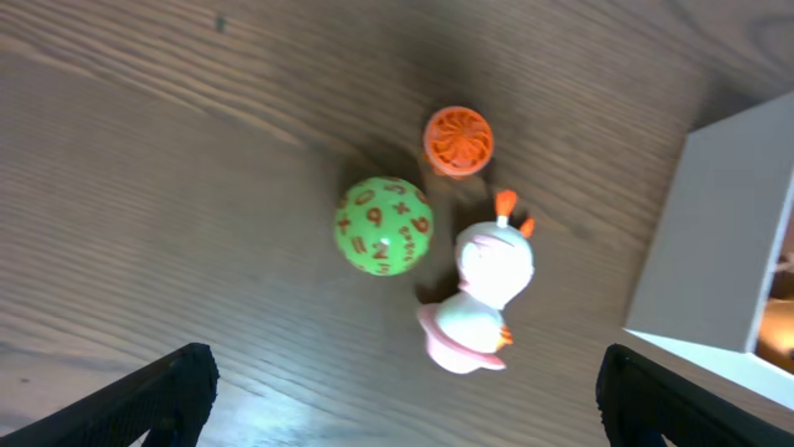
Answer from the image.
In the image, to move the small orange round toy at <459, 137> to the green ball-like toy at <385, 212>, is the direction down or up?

down

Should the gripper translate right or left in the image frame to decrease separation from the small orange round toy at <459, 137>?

right

